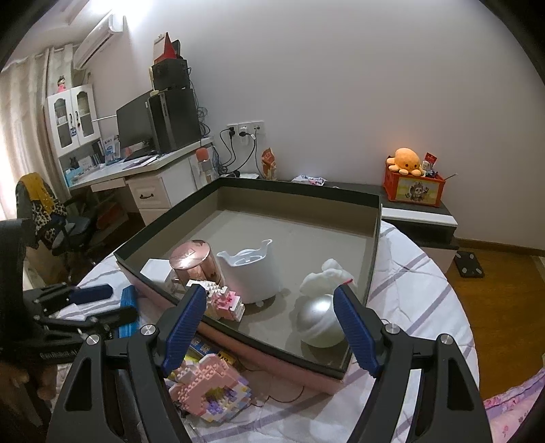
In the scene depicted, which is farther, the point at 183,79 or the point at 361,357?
the point at 183,79

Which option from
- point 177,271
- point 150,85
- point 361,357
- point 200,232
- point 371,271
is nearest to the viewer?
point 361,357

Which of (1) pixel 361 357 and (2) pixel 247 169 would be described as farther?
(2) pixel 247 169

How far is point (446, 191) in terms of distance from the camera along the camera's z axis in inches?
37.97

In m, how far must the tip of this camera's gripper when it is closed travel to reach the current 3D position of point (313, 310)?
0.041

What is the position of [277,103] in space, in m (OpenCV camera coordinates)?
(0.054, -0.747, 1.042)

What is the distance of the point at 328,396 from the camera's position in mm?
121

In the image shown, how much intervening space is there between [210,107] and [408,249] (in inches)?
53.79

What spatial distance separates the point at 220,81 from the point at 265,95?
312mm

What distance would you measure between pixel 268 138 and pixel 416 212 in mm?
933

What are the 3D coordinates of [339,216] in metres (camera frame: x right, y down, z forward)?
(0.101, -0.025, 0.287)

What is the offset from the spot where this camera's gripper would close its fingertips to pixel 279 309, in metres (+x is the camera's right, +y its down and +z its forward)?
(0.010, 0.038, 0.067)

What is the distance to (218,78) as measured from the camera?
1.022 m

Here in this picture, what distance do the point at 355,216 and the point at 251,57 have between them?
3.917 feet

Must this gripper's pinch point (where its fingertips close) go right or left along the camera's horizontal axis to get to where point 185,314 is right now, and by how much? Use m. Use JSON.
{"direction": "left", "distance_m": 0.038}

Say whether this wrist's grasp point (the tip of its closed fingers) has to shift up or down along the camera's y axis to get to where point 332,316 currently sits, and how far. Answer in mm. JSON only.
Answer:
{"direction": "down", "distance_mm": 22}

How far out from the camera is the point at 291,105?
1029 mm

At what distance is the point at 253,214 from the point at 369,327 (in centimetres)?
29.5

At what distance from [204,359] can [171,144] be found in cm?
118.4

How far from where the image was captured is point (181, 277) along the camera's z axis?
0.192 m

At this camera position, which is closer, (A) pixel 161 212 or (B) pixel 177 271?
(B) pixel 177 271

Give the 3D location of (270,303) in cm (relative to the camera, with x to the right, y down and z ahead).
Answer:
(0.2, 7.0, 20.4)

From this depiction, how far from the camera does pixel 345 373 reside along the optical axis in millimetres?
96

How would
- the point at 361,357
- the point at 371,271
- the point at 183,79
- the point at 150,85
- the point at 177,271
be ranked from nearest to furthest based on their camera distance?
the point at 361,357
the point at 371,271
the point at 177,271
the point at 183,79
the point at 150,85

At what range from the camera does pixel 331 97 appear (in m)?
0.934

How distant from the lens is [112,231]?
1910 mm

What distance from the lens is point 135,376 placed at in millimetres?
46
